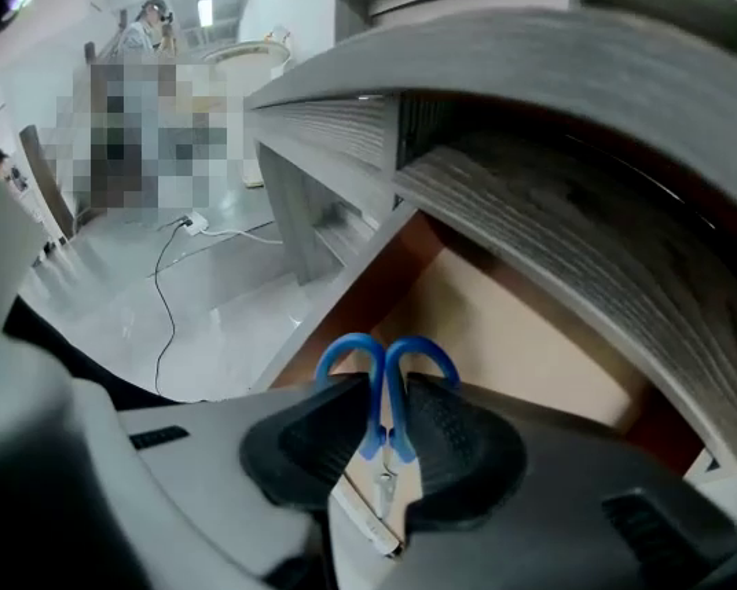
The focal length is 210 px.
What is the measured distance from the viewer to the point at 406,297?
148mm

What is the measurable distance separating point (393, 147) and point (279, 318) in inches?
33.99

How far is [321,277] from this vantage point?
0.95 metres

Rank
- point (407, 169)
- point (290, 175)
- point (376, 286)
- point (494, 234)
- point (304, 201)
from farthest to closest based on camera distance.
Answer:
point (304, 201) > point (290, 175) > point (376, 286) > point (407, 169) > point (494, 234)

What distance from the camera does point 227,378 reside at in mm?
676

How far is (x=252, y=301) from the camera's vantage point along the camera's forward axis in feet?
2.90

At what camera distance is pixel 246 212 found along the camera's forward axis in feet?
2.77

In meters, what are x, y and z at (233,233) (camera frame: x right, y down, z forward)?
(-0.544, -0.233, 0.734)

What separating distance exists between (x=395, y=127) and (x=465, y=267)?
9.3 centimetres

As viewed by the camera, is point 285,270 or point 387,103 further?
point 285,270

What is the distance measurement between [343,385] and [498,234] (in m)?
0.09

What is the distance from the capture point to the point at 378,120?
77 millimetres

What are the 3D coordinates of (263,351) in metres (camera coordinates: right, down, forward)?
(-0.400, 0.218, 0.750)

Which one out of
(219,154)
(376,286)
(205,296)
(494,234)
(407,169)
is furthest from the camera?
(219,154)

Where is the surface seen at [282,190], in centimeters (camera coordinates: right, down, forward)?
(-28.8, -33.5, 60.7)

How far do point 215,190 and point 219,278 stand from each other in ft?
2.41

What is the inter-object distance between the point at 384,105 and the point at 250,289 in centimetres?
100.5

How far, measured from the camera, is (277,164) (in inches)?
21.30

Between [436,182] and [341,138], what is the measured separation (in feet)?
0.26

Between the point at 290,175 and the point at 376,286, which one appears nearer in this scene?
the point at 376,286

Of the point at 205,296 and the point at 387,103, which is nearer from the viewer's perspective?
the point at 387,103

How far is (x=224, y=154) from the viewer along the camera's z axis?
60.05 inches

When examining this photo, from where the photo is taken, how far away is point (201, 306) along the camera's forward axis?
0.81m
